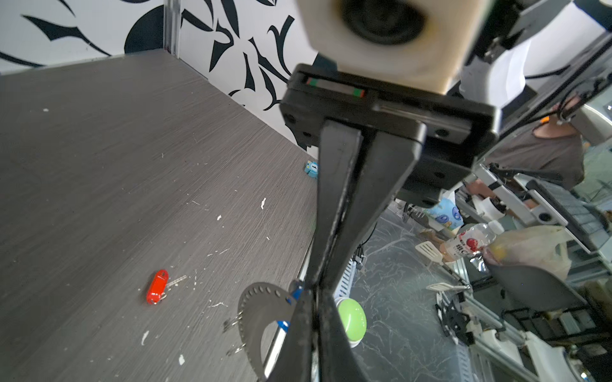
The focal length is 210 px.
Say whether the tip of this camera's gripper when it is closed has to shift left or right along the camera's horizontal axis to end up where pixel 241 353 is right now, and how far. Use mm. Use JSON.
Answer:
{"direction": "left", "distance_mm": 117}

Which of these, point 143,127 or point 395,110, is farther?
point 143,127

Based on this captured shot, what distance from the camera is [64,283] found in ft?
0.984

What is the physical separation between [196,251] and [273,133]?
0.442m

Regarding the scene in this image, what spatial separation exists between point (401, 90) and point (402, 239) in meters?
0.704

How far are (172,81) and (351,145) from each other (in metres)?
0.763

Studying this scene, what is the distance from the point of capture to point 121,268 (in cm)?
33.8

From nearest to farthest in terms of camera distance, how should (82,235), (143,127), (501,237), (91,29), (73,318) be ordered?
(73,318)
(82,235)
(143,127)
(91,29)
(501,237)

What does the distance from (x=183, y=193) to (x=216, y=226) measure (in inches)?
3.98

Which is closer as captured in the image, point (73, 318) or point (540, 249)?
point (73, 318)

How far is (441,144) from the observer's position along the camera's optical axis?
107mm

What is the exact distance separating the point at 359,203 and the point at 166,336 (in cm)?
38.8

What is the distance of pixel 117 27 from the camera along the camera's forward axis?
58.8cm

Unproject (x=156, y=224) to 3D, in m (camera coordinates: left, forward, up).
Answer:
(0.296, 0.398, -0.073)

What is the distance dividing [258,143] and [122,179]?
0.340 m

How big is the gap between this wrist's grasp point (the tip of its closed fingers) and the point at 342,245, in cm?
2.8

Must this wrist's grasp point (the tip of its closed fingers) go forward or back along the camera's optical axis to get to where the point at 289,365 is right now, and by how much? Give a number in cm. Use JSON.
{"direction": "back", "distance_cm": 3.7}

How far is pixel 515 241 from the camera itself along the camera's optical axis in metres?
1.154

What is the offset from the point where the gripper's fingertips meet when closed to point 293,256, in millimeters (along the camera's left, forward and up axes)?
(47, 401, -110)

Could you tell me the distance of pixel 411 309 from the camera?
561mm

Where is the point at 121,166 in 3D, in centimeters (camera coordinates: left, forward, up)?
(38.8, 43.0, 3.0)

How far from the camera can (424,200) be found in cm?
13.3

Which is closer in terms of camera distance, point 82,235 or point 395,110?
point 395,110

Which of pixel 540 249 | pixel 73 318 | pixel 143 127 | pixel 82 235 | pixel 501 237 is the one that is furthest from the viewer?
pixel 501 237

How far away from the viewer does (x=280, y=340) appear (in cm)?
37.6

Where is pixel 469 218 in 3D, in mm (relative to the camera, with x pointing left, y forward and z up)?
(-803, 1105, -173)

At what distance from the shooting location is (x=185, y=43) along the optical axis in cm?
75.1
